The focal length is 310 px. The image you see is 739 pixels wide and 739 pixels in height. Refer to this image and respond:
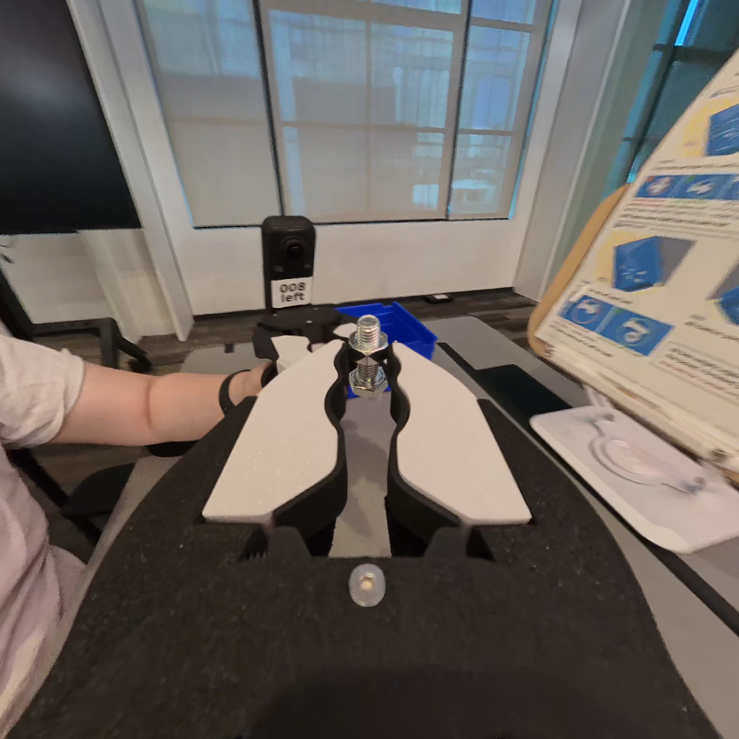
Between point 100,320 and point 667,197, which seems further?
point 100,320

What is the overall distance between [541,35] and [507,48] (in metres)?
0.314

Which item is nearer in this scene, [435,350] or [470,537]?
[470,537]

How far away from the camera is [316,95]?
233.1 centimetres

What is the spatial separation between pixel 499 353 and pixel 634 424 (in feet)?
0.909

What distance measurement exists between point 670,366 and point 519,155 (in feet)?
11.469

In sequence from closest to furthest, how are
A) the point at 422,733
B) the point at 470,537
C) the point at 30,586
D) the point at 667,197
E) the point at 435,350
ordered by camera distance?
the point at 422,733
the point at 470,537
the point at 30,586
the point at 667,197
the point at 435,350

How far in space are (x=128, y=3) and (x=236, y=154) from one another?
2.803 ft

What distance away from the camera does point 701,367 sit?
0.290 meters

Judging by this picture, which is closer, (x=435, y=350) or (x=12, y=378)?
(x=12, y=378)

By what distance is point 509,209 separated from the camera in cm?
316.4

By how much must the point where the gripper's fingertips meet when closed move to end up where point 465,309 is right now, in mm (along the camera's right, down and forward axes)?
(951, -586, 2925)

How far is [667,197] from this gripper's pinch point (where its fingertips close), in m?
0.420

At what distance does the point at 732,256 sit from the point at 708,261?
15 millimetres

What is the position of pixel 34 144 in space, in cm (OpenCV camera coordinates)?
(-120.8, -81.2, 112.0)

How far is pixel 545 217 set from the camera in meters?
3.021

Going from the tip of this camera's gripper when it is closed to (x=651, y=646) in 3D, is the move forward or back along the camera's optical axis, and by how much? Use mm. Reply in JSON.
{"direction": "back", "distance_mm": 97}

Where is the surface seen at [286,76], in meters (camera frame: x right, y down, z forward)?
(-0.598, -2.110, 2.235)

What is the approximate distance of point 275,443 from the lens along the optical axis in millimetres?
78

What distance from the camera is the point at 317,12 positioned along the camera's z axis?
2.121 m

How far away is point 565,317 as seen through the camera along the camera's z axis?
0.421m

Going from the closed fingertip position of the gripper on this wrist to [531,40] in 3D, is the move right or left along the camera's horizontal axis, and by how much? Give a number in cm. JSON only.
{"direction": "right", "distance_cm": 131.8}

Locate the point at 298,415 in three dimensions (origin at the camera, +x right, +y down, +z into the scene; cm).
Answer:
(-2.0, 1.3, 8.6)

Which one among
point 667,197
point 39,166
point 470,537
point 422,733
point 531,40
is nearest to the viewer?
point 422,733

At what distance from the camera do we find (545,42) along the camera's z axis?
8.351ft

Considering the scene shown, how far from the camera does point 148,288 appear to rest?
7.829 feet

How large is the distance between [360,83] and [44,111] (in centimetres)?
210.3
